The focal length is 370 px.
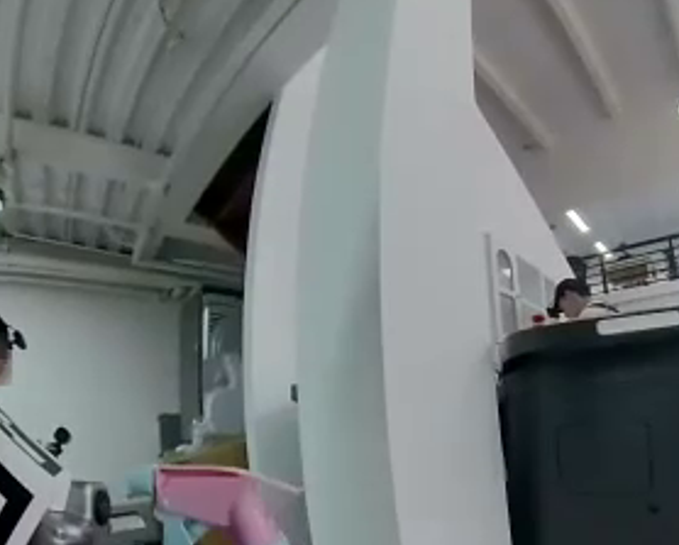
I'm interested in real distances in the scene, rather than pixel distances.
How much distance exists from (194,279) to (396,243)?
348.3 centimetres

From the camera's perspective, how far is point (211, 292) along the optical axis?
2.345m

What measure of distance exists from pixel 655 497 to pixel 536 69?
5808 millimetres

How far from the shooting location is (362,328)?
48.4 cm

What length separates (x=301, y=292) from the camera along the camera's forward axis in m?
0.632

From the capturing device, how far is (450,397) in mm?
486

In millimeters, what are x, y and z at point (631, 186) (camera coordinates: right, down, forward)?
(4099, -1626, 4558)

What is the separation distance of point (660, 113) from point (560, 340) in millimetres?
6213

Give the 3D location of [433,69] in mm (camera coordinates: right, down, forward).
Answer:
(144, -390, 704)

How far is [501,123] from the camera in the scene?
17.744 ft

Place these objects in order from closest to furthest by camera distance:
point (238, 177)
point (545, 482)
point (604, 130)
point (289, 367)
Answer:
point (545, 482) < point (289, 367) < point (238, 177) < point (604, 130)

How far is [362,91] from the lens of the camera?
64.8cm

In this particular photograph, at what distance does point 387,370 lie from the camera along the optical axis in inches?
17.20

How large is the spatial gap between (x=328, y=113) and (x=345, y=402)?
0.509 m

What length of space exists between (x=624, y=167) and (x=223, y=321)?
18.666ft

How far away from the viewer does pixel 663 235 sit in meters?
4.477

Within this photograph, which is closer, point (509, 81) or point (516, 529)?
point (516, 529)

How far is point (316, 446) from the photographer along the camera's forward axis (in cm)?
52.4

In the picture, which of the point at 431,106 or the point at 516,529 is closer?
the point at 516,529

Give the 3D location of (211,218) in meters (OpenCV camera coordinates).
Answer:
(-0.948, -0.409, 3.050)

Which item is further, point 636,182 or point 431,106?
point 636,182

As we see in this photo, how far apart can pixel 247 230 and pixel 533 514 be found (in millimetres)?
2887

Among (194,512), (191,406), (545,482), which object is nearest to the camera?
(194,512)
